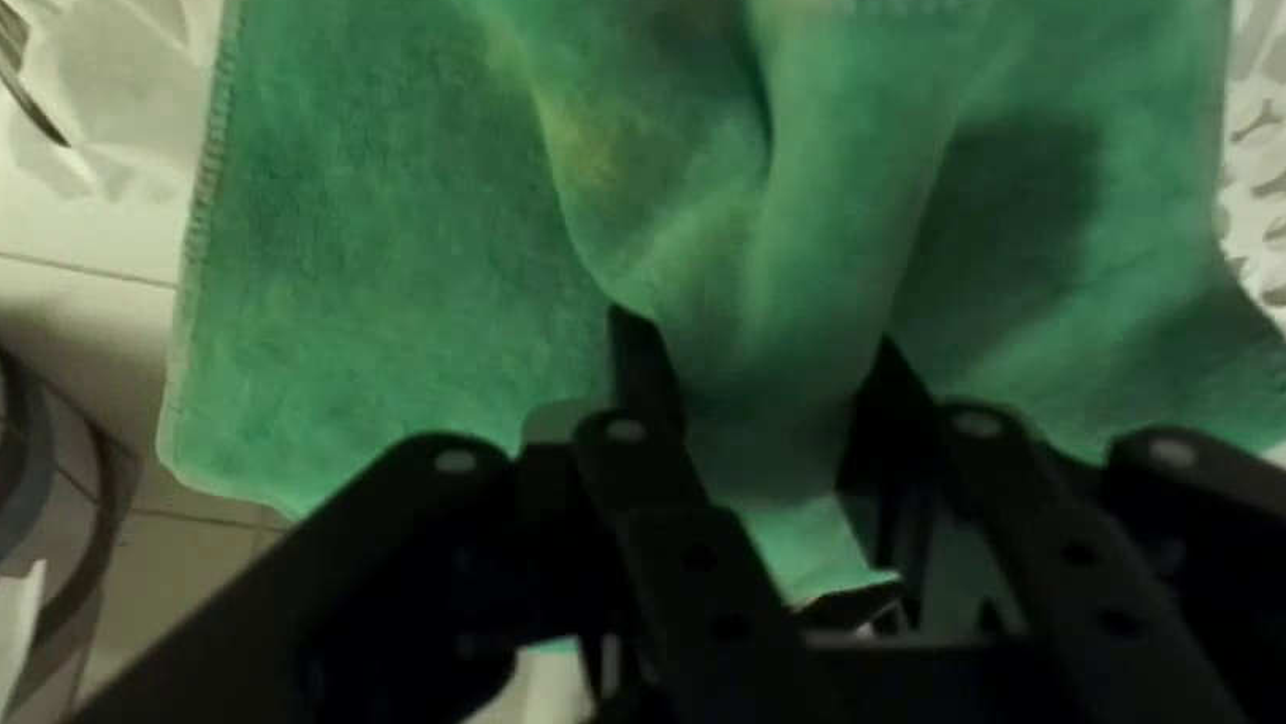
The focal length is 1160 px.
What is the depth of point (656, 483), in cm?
11.6
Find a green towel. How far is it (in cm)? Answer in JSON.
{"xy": [566, 116], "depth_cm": 14.0}
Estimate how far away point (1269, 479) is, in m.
0.116
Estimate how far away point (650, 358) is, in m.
0.146
